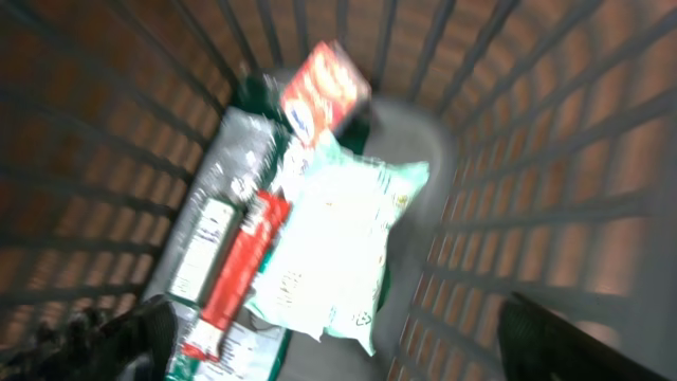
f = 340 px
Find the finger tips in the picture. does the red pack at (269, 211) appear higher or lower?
Higher.
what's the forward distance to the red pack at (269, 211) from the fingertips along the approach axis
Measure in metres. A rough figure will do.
0.19 m.
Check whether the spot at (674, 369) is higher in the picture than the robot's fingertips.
No.
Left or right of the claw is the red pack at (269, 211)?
Left.
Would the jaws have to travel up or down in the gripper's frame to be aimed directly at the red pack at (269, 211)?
Down.
